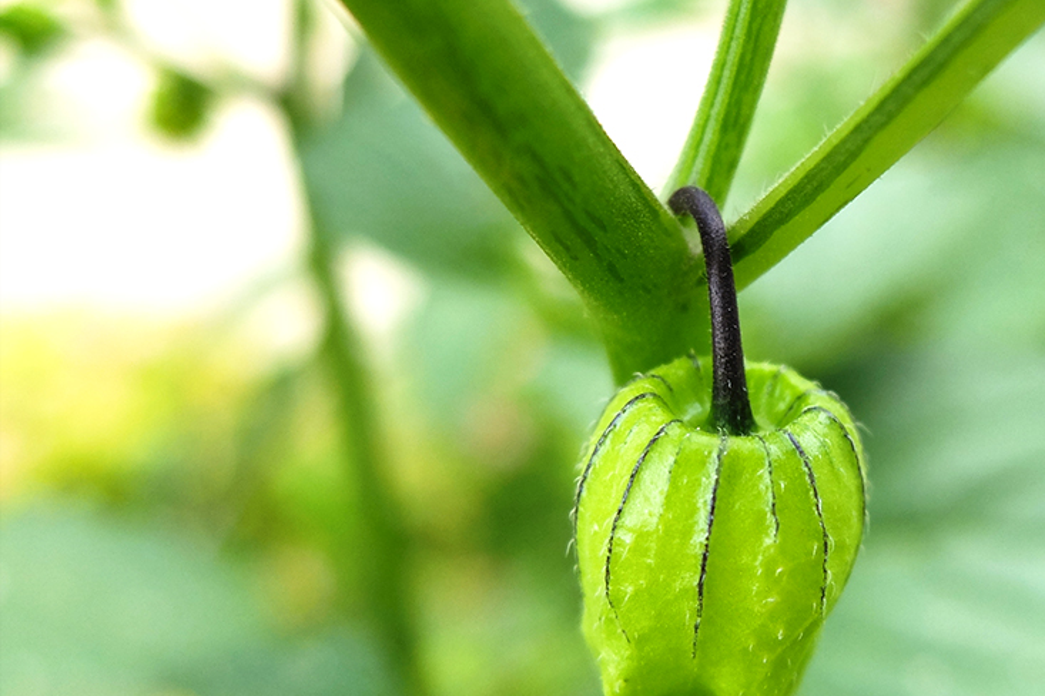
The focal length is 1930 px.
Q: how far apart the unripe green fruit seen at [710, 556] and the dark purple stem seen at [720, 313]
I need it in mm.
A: Just about 12 mm.
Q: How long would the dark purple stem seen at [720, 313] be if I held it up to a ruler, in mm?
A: I'd say 13 mm.
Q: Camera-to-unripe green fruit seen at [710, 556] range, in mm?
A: It's about 98 mm away.
